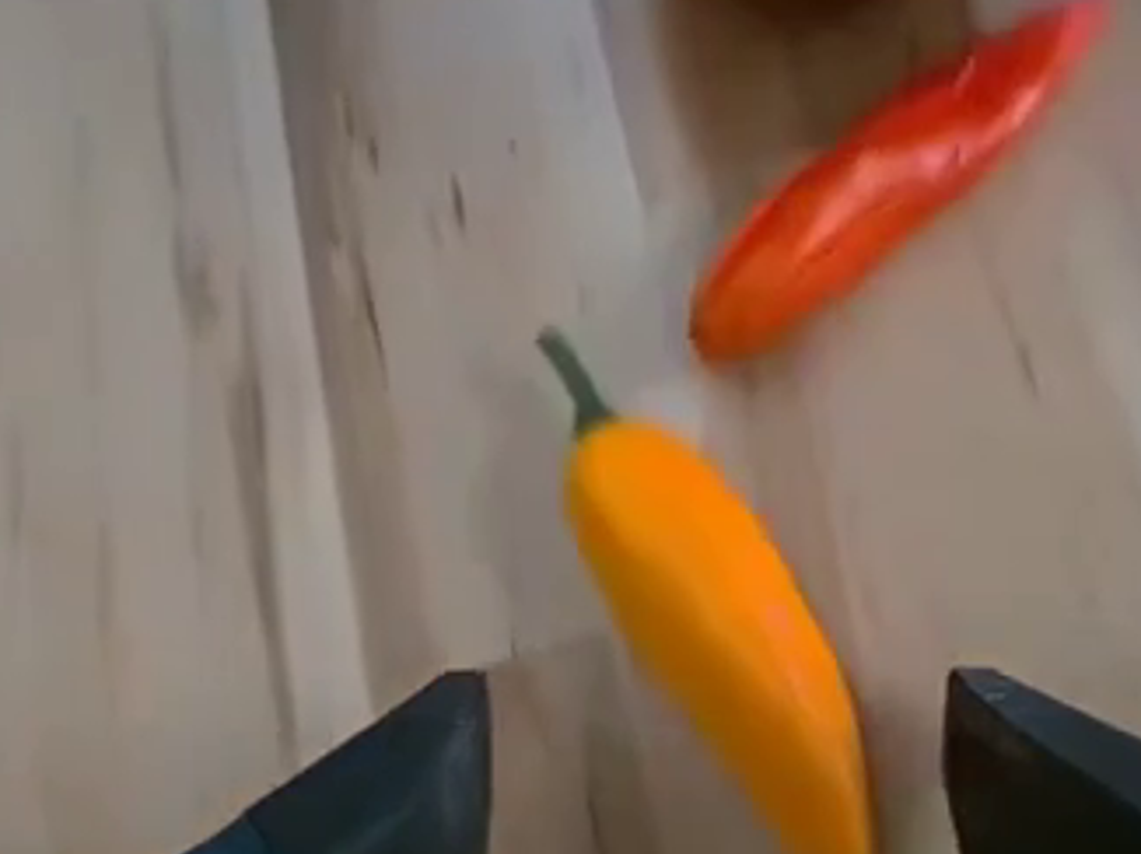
Prompt: Give your best guess for how wide the red pepper at (894, 173) is.
Response: 0.013 meters

Prompt: What distance is there between the red pepper at (894, 173) and the orange pepper at (715, 635)?
[a] 0.052 meters [b] 0.139 meters [c] 0.085 meters [d] 0.032 meters
Response: [a]

Prompt: The red pepper at (894, 173): how long?
[a] 0.143 meters [b] 0.091 meters [c] 0.059 meters [d] 0.038 meters
Response: [c]

